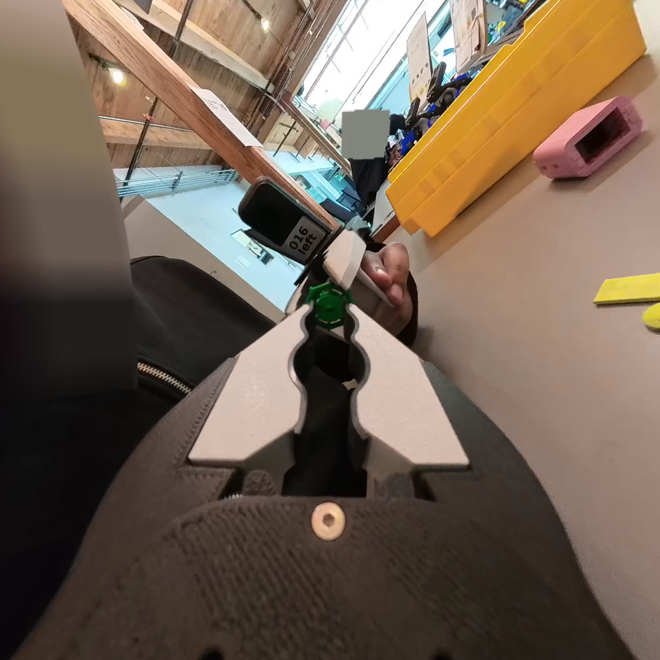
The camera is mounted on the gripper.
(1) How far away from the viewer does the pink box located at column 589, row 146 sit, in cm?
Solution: 23.1
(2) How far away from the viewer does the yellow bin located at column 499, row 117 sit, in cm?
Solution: 32.8
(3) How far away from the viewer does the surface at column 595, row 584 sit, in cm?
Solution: 8.9
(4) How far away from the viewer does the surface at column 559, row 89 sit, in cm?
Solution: 30.8
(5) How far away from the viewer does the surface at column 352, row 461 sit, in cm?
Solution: 22.7
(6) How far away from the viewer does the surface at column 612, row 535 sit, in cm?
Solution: 9.3
